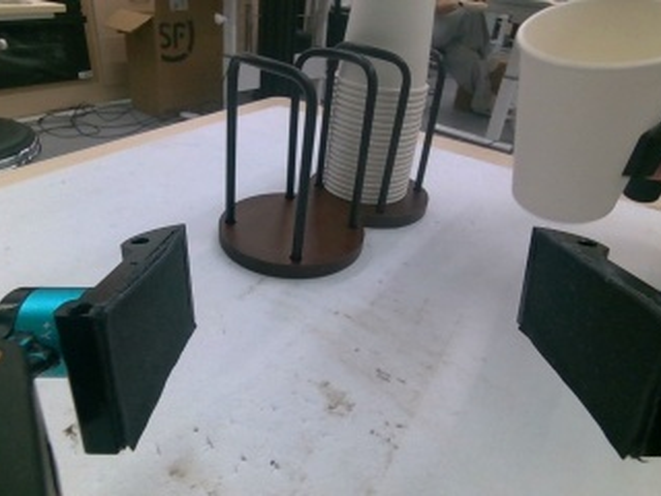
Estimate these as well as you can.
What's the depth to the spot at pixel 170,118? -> approximately 235.7 cm
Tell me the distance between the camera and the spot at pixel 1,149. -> approximately 91.4 cm
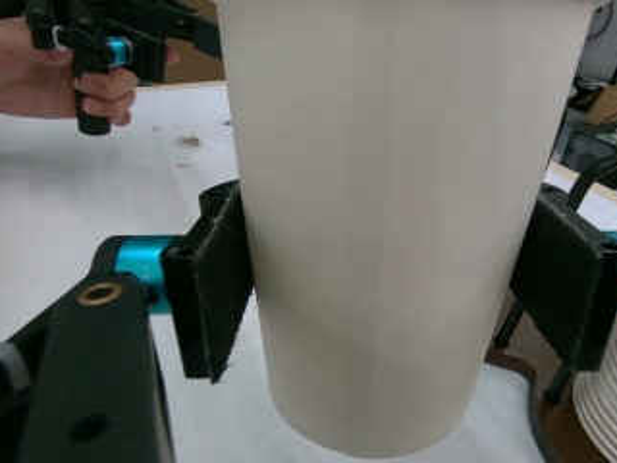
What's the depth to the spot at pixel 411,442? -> approximately 10.3 cm
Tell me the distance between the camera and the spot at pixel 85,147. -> approximately 42.8 cm
